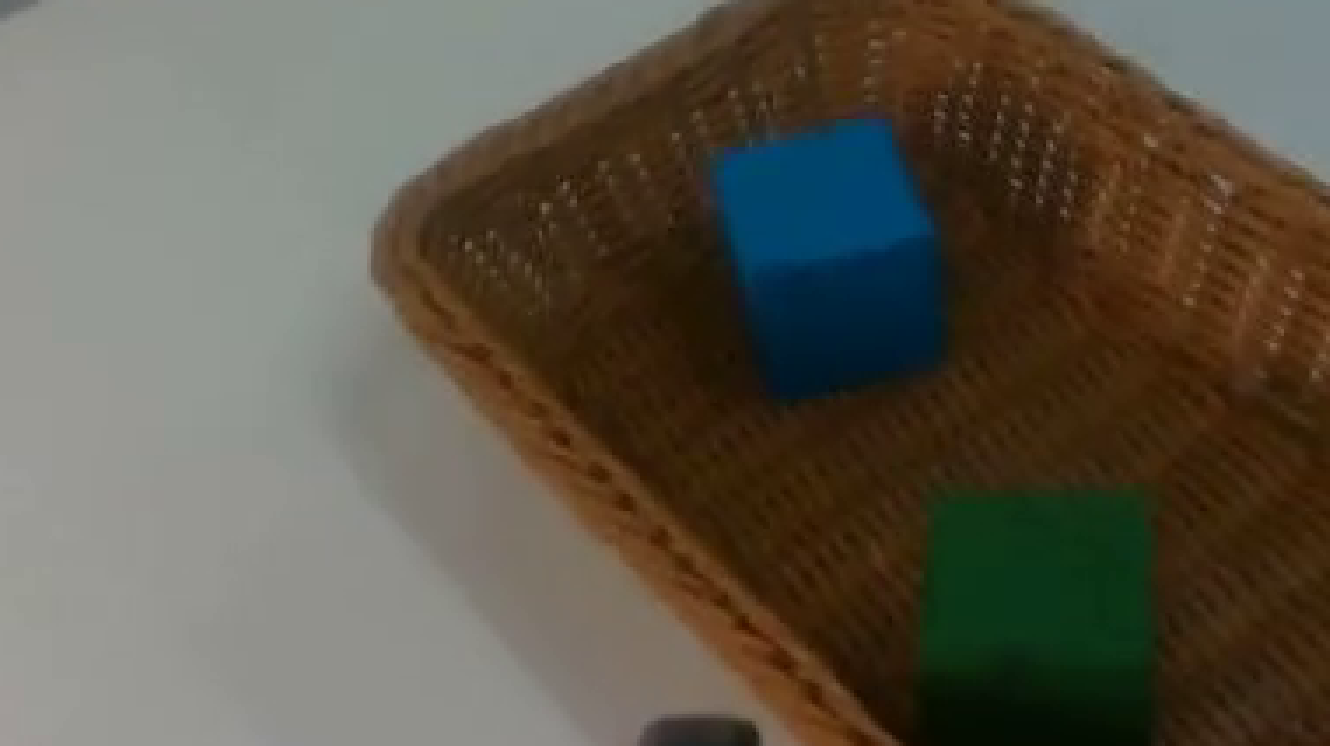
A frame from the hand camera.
<question>If you edit the photo so the green cube seen at <1041, 642> and the blue cube seen at <831, 229> trade places, would the blue cube seen at <831, 229> then be on the right or left of the green cube seen at <1041, 642>? Format: JSON</question>
<answer>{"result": "right"}</answer>
<question>If the arm must approach the blue cube seen at <831, 229> from the side without crossing over the green cube seen at <1041, 642> in the image, should it come from the left or right? Format: JSON</question>
<answer>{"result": "left"}</answer>
